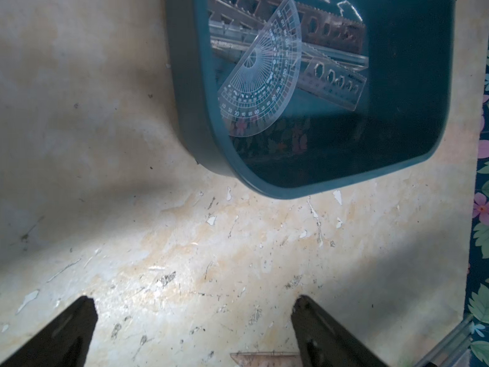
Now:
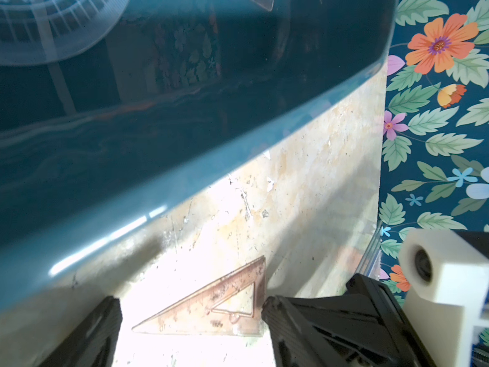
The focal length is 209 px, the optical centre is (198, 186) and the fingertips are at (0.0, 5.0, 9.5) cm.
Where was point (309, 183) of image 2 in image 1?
[374, 235]
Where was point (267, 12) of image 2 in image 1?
[350, 111]
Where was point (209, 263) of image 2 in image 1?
[289, 260]
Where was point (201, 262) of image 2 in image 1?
[285, 256]
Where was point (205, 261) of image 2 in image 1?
[287, 257]
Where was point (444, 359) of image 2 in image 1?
out of view
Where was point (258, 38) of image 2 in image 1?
[341, 132]
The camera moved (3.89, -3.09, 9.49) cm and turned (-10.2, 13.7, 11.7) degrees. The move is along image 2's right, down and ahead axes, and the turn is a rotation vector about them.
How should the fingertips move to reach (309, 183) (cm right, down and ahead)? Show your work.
Same point in image 1: (374, 235)
Lens distortion: small, but non-square pixels can throw off triangulation
Estimated depth ≈ 21.8 cm
Right of the camera = (x − centre x) × depth ÷ focal length = (309 − 198) × 21.8 ÷ 209 = 11.6 cm
Down from the camera = (y − centre y) × depth ÷ focal length = (183 − 186) × 21.8 ÷ 209 = -0.3 cm
Offset = (right, down, depth) − fingertips = (11.6, -0.3, 21.8) − (0.0, 5.0, 9.5) = (11.6, -5.3, 12.3) cm
Between the fingers? no
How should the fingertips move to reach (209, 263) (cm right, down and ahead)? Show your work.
Same point in image 1: (289, 260)
Lens distortion: small
Corrected for the turn = (289, 260) rotated by (10.2, -13.7, -11.7) degrees = (240, 204)
Disparity in y = 204 − 263 = -59 px
Pixels from centre = 204 − 186 = 18 px
Depth = (focal length × move down − pixels from centre × move ahead) ÷ disparity = (209 × (-3.09) − 18 × 9.49) ÷ (-59) = (-645.81 − 170.82) ÷ (-59) = -816.63 ÷ (-59) = 13.8 cm
Right of the camera ≈ 0.8 cm
Down from the camera ≈ 4.8 cm
Offset = (right, down, depth) − fingertips = (0.8, 4.8, 13.8) − (0.0, 5.0, 9.5) = (0.8, -0.2, 4.3) cm
Between the fingers? no
